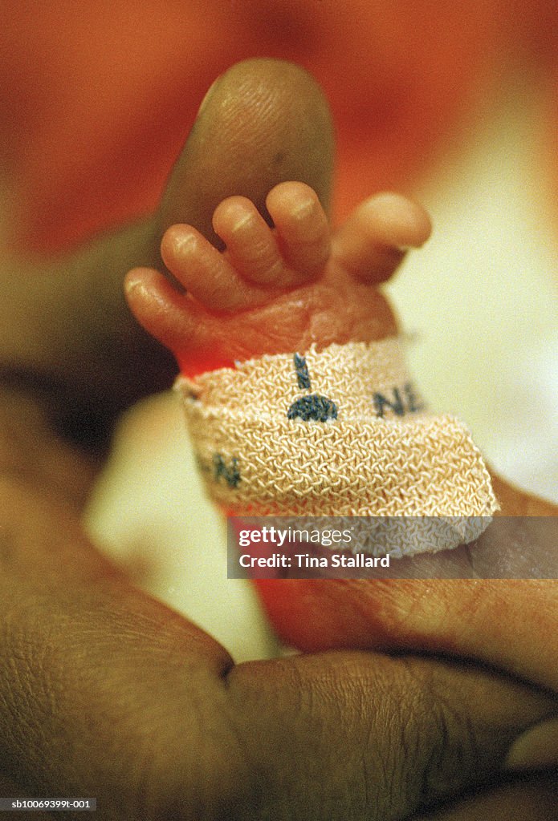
The real width of the white gauze bandage is roughly 18 mm.
